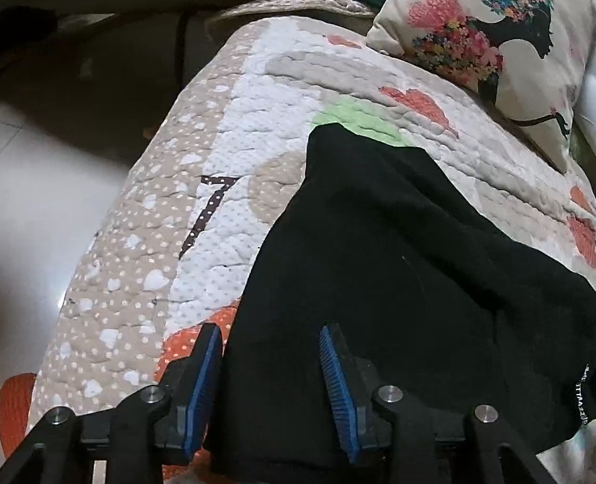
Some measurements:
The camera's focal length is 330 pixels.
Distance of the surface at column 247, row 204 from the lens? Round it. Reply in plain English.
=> From the viewpoint of this photo, the surface at column 247, row 204 is 0.19 m away.
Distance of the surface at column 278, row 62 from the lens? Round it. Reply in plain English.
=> From the viewpoint of this photo, the surface at column 278, row 62 is 0.28 m away.
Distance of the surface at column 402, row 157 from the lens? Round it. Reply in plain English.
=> From the viewpoint of this photo, the surface at column 402, row 157 is 0.21 m away.
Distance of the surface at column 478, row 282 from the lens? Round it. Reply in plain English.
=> From the viewpoint of this photo, the surface at column 478, row 282 is 0.18 m away.
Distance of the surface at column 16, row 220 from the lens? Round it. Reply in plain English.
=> From the viewpoint of this photo, the surface at column 16, row 220 is 0.44 m away.
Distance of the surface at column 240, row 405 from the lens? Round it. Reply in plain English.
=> From the viewpoint of this photo, the surface at column 240, row 405 is 0.12 m away.
